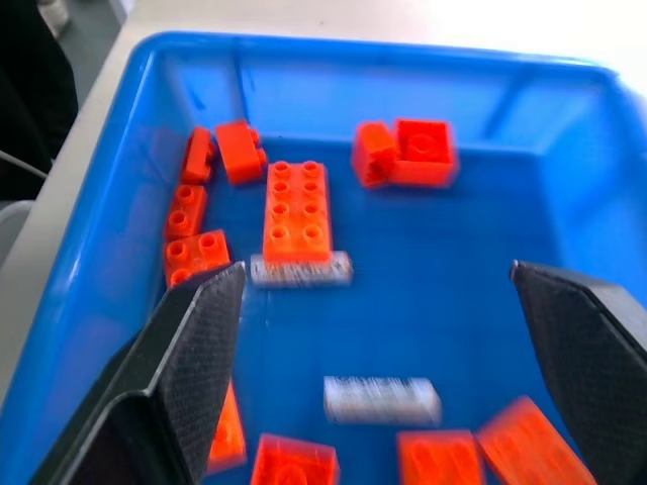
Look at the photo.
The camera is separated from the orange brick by 19.8 cm.
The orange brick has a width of 3.1 cm.
